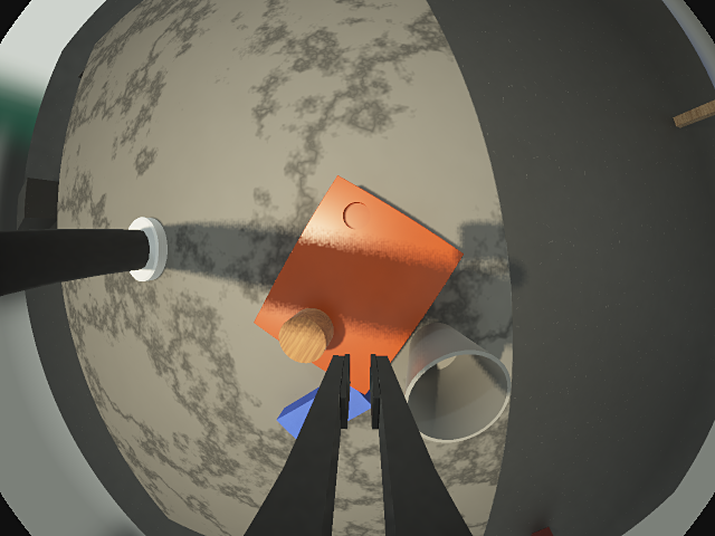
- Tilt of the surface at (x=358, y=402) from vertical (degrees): 89
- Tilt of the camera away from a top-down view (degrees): 8
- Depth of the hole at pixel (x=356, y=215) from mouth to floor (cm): 0.5
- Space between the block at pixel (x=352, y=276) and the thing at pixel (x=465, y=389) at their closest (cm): 1.1
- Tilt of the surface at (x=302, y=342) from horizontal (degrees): 0
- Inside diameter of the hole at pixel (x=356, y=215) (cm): 2.3
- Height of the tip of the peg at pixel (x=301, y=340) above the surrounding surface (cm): 3.1
